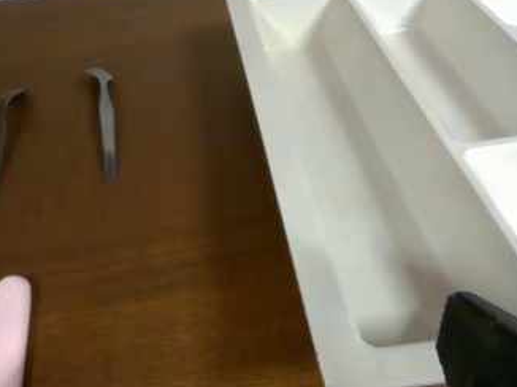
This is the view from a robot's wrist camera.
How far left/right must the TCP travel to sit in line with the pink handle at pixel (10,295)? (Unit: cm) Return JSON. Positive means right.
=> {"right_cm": -10.1}
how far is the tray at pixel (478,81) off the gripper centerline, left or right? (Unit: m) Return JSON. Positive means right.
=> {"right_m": 0.194}
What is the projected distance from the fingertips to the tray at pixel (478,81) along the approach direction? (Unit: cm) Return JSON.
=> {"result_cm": 26.9}
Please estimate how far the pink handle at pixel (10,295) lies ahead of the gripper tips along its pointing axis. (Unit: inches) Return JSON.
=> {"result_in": 5.4}
